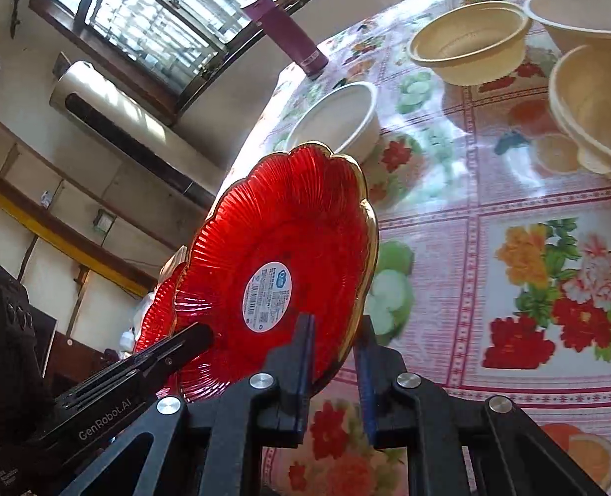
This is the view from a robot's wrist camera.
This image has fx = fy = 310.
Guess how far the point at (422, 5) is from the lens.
437 millimetres
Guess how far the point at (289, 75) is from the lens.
678 millimetres
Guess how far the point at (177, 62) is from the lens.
1618 millimetres
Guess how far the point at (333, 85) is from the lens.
484 millimetres
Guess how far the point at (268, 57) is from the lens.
1351 millimetres
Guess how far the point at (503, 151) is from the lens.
194 millimetres
